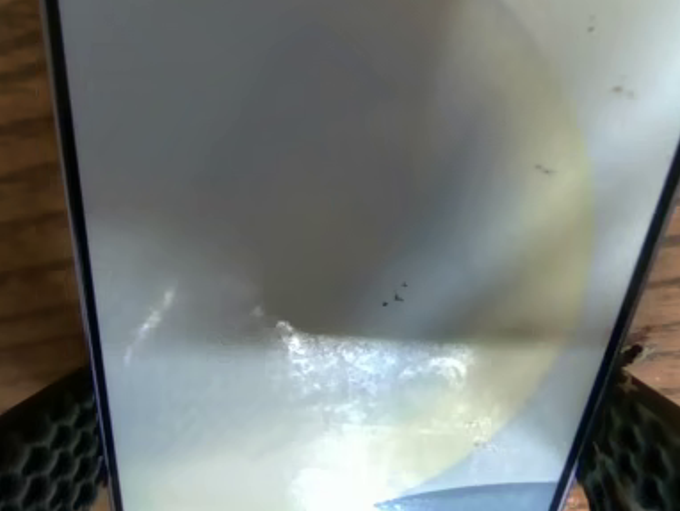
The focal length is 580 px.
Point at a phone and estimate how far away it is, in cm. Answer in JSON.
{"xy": [388, 59], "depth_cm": 6.3}
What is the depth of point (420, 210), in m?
0.071
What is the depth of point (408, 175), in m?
0.069
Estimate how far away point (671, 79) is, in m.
0.064
